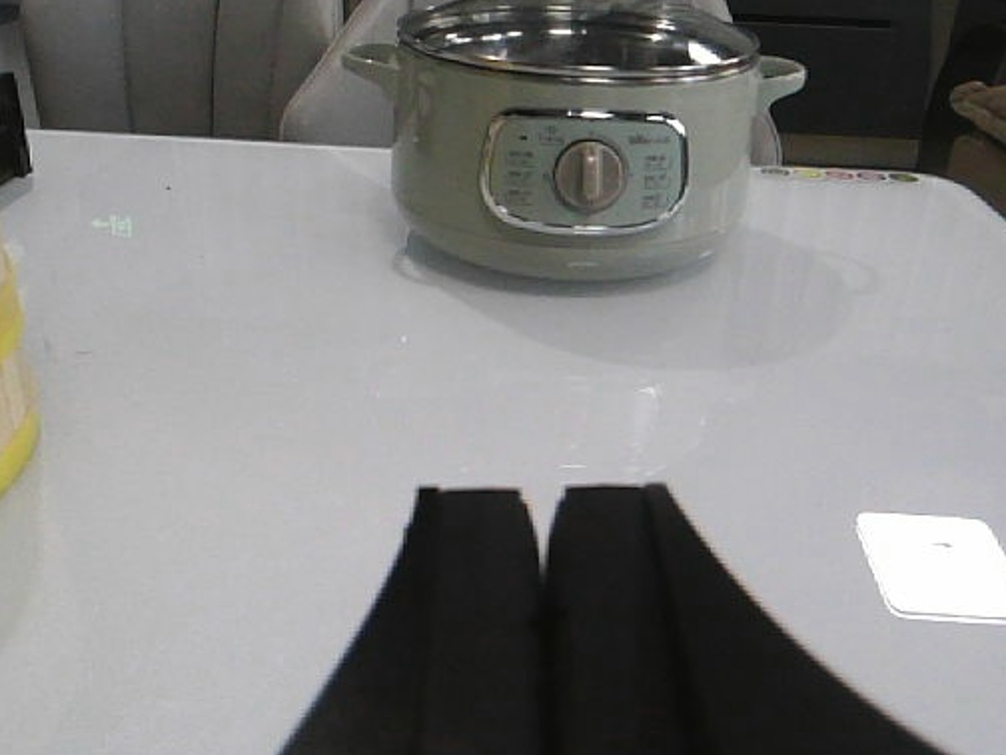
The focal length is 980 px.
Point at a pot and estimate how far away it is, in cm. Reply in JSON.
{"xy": [575, 112], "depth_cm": 55.2}
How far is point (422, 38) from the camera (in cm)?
60.3
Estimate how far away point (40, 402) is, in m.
0.475
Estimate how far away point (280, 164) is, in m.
0.822
